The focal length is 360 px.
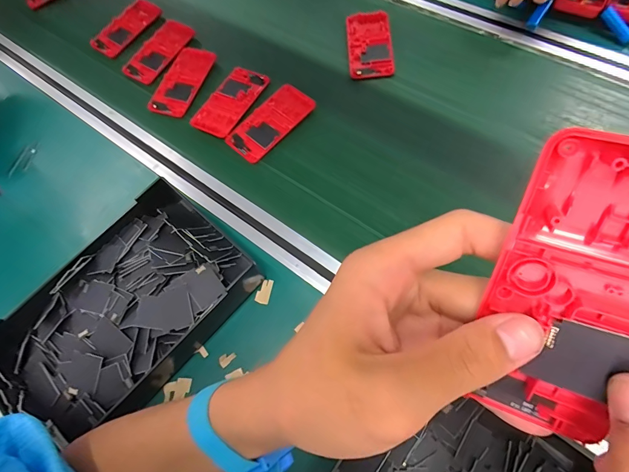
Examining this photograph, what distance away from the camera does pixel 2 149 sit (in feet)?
1.84

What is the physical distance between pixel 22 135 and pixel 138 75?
8.13 inches

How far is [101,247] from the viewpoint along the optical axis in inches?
15.31

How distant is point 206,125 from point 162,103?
0.09 metres

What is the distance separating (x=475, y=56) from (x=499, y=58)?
3.3cm

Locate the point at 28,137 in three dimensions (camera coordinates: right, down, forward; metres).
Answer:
(-0.442, -0.152, 0.549)

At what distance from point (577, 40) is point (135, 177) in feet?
2.34

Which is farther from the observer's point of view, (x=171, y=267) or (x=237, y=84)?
(x=237, y=84)

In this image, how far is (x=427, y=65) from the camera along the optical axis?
1.654ft

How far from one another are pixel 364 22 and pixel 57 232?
589 mm

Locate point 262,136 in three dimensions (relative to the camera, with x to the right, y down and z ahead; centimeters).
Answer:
(-7.0, -13.2, 47.3)

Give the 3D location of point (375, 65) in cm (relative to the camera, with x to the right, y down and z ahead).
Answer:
(8.6, -24.1, 50.1)

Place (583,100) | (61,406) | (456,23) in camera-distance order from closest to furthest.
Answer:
(61,406) < (583,100) < (456,23)

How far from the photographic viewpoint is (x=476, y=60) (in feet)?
1.64

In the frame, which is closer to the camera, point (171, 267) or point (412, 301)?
point (412, 301)

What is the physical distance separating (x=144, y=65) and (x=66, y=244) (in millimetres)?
324

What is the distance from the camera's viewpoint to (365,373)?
0.14 m

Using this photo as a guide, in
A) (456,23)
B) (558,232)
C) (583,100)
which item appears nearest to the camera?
(558,232)

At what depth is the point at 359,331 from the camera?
5.75 inches

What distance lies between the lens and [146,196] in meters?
0.40

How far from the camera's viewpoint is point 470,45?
0.51m

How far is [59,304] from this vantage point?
1.211 feet
